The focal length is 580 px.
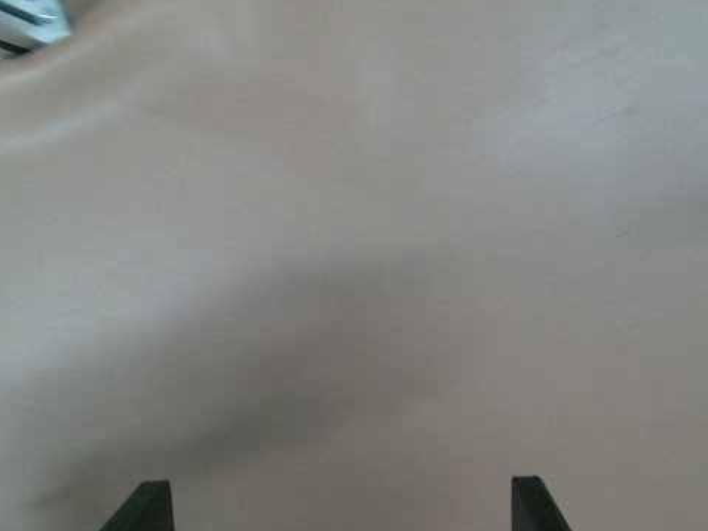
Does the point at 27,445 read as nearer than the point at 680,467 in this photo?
No

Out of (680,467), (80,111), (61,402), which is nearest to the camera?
(680,467)

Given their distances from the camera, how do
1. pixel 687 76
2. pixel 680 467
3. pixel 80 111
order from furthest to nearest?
pixel 80 111, pixel 680 467, pixel 687 76

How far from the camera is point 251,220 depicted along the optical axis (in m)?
0.492

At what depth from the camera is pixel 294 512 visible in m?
0.516

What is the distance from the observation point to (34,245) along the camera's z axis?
52.7 centimetres

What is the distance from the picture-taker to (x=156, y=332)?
51.8 centimetres

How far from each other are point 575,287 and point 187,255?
1.072ft

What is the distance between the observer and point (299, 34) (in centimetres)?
46.8

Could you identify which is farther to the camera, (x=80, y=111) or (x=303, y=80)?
(x=80, y=111)

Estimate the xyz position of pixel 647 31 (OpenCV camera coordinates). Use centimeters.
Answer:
(22.3, -17.7, 42.4)

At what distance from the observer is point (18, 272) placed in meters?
0.532

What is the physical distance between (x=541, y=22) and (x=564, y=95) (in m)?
0.058

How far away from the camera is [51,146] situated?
514 millimetres

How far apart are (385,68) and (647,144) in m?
0.214

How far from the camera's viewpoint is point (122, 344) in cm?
52.4

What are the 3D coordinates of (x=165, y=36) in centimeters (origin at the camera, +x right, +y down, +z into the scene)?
(-15.6, -19.0, 48.6)

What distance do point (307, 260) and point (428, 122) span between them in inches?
5.92

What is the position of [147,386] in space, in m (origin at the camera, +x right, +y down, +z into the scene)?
(-0.185, 0.109, 0.524)

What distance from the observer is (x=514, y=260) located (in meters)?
0.460

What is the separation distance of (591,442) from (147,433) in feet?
1.285

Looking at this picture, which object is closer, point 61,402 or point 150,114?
point 150,114

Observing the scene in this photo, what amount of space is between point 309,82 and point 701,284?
1.155ft
